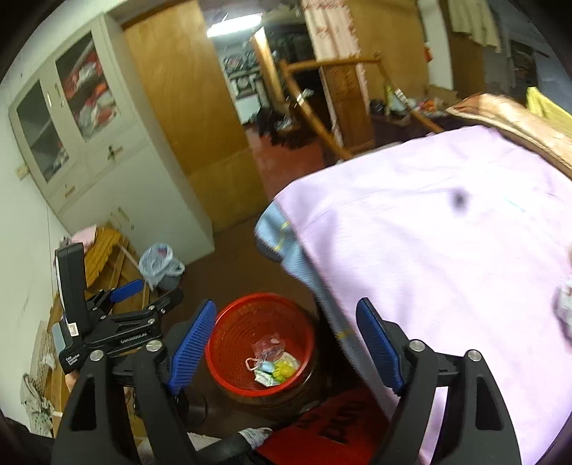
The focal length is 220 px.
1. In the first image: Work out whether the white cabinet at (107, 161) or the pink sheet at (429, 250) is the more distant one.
white cabinet
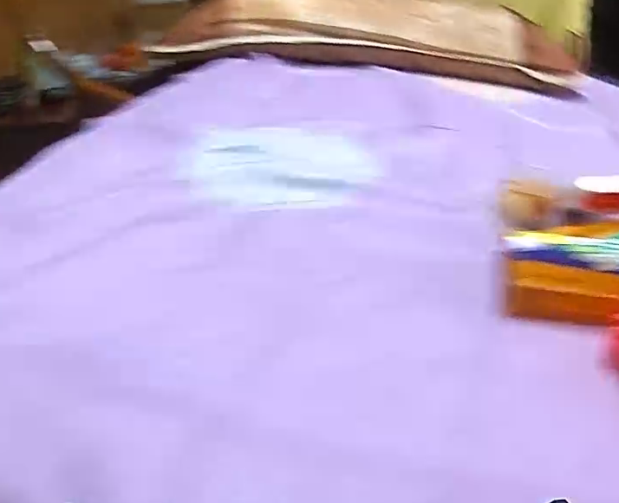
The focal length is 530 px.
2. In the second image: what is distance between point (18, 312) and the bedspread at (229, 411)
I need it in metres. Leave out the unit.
0.130
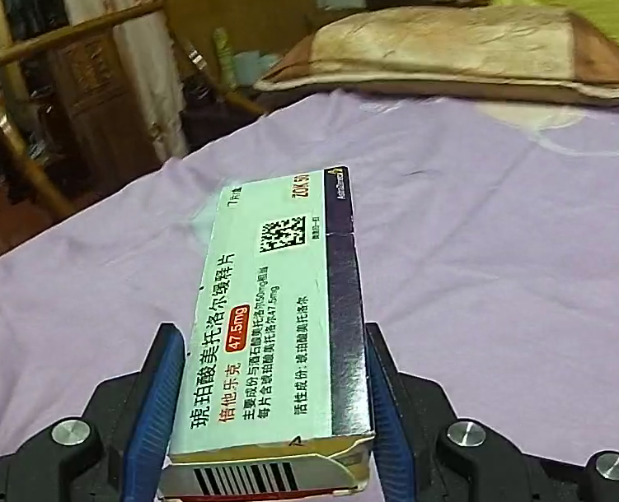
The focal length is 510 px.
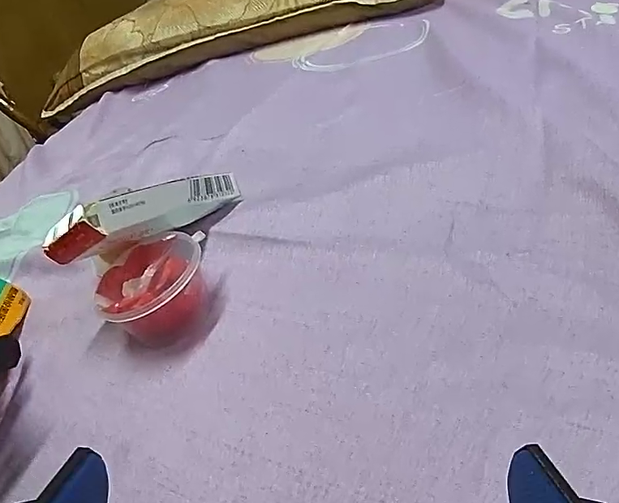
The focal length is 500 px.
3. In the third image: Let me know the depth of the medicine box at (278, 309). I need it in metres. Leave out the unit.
0.116
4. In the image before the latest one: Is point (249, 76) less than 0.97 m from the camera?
no
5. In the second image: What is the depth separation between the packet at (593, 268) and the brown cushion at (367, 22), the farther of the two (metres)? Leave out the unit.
0.434
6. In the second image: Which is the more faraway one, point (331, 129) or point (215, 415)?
point (331, 129)
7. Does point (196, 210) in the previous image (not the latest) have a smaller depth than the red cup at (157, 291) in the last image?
no
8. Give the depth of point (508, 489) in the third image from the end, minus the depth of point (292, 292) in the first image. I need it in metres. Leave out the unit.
-0.937
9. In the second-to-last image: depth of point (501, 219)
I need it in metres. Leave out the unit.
0.426
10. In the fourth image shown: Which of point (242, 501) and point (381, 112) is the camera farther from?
point (381, 112)
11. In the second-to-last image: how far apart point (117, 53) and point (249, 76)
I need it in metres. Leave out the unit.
1.231
